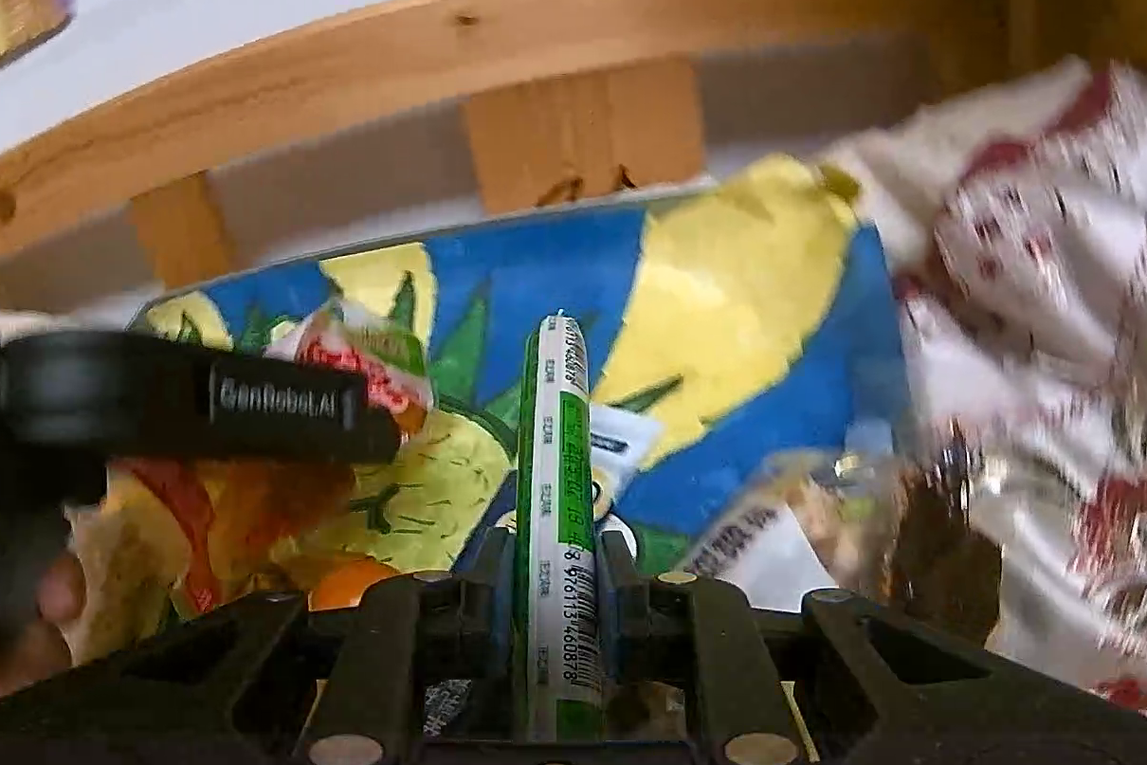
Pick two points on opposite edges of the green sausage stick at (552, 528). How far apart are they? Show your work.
Physical span ≈ 1.5 cm
Endpoints: (517, 528), (594, 528)
Span in pixels = 594 − 517 = 77 px
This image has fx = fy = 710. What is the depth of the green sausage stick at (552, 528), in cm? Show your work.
Depth = focal length × physical span ÷ span in pixels = 710 × 1.5 ÷ 77 = 13.8 cm
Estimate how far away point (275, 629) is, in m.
0.077
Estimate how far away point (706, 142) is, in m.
0.355
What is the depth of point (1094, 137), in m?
0.198
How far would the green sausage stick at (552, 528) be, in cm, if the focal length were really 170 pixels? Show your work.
Depth = focal length × physical span ÷ span in pixels = 170 × 1.5 ÷ 77 = 3.3 cm
